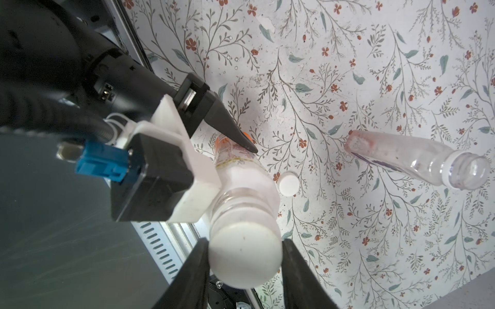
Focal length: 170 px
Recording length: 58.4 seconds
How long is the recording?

58.4 seconds

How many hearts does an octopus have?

Three

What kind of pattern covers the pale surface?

Small flowers and leafy sprigs

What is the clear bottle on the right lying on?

The pale floral-patterned surface

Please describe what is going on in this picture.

Dark gripper jaws are at a rounded white object at the bottom, while black robot parts with a blue connector reach in from the upper left. A clear bottle lies on its side to the right. The background is a pale surface printed with flowers and leaves.

